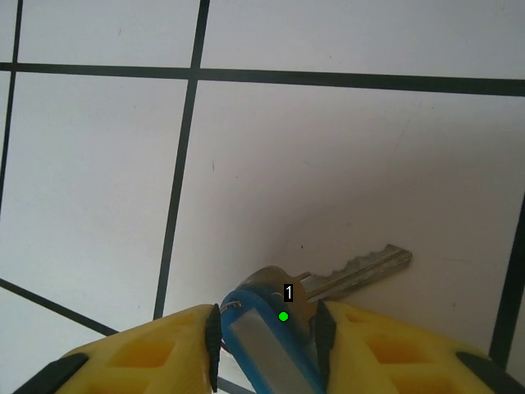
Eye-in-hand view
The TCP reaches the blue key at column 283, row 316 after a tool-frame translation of 0.1 in to the right, 0.2 in up and 0.1 in back.
